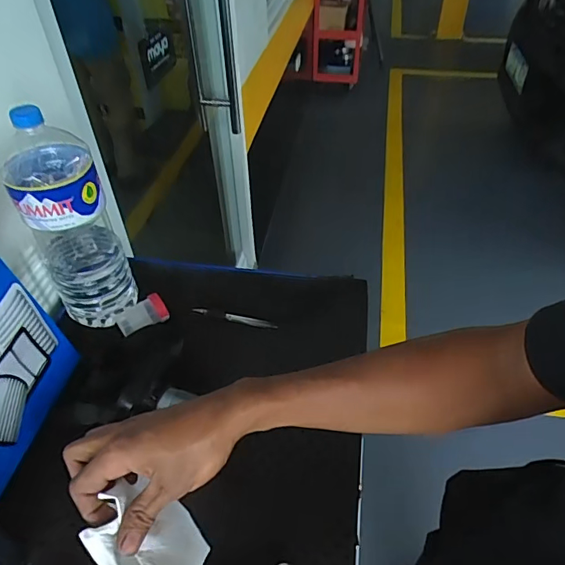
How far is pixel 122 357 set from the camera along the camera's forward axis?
62.5 cm

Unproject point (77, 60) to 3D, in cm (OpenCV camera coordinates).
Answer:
(-99.2, -107.6, 233.5)

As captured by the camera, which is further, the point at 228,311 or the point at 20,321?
the point at 228,311

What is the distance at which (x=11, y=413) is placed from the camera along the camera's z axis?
537 mm

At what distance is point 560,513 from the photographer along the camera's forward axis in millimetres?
400

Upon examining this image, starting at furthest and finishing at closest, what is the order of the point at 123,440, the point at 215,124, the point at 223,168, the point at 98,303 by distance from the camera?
the point at 223,168, the point at 215,124, the point at 98,303, the point at 123,440

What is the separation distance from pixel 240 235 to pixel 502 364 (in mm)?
1703

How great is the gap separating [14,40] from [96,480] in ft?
1.698

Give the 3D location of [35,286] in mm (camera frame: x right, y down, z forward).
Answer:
(-360, 6, 688)

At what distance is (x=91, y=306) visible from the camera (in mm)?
663

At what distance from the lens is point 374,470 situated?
21.05 inches

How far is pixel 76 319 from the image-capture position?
2.248 ft

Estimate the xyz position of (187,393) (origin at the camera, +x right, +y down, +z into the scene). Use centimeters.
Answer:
(-11.8, 13.7, 57.4)

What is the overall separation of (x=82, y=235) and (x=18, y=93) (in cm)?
18.5

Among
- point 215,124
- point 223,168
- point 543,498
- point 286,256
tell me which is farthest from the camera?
point 223,168

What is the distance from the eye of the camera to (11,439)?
529 millimetres

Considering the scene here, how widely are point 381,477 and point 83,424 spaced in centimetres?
35.7

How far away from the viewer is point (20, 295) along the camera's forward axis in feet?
1.818

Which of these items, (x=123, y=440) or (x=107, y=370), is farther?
(x=107, y=370)

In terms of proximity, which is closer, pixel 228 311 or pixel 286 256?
pixel 228 311

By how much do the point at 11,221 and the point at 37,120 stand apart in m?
0.166

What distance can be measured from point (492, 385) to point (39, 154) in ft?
1.747

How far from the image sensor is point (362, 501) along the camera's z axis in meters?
0.530
